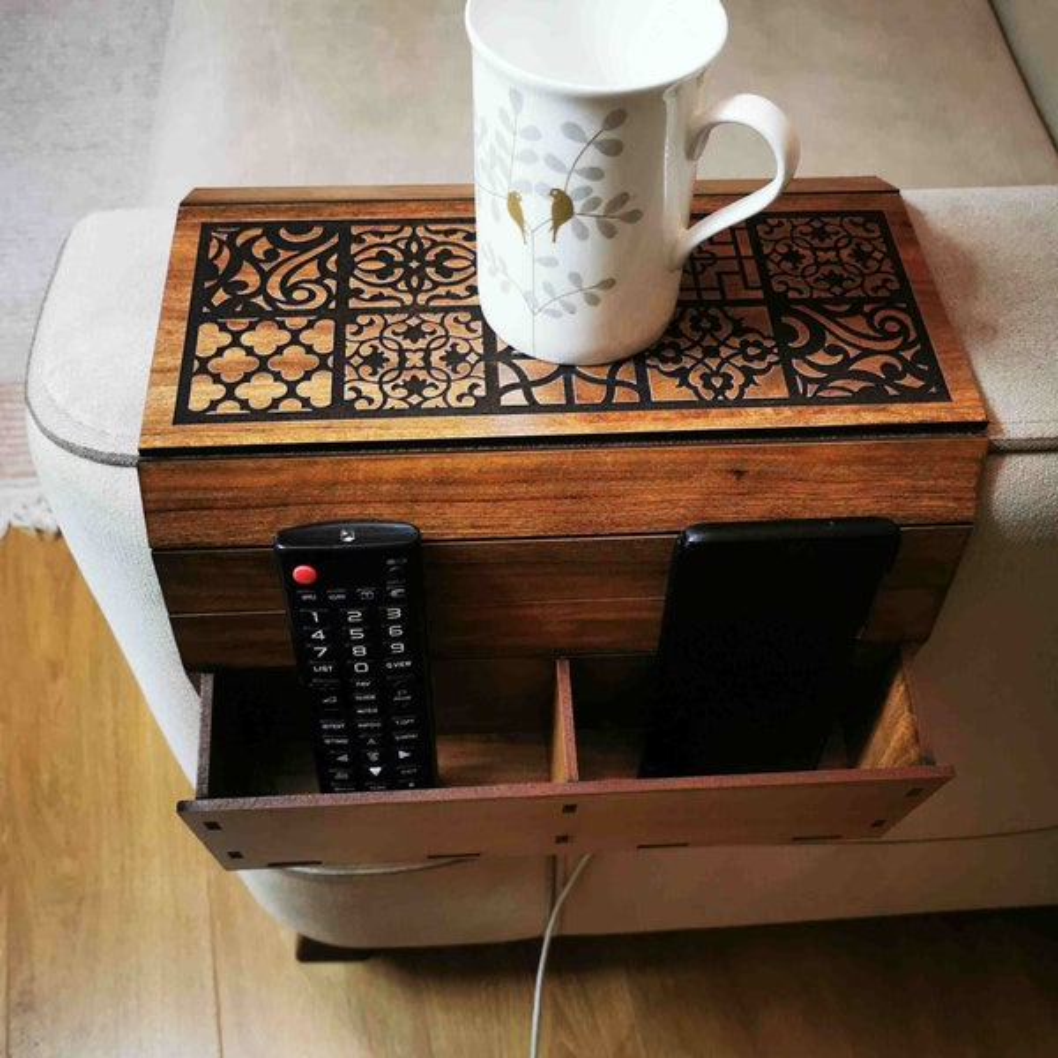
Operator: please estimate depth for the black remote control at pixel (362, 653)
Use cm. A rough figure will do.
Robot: Roughly 60 cm.
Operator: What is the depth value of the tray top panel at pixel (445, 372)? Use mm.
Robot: Close to 602 mm.
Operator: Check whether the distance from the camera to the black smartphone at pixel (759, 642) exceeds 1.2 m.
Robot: No.
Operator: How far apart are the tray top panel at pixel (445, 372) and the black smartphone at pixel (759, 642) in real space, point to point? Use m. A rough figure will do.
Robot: About 0.14 m, straight-line.
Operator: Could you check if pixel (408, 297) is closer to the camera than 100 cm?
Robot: Yes.
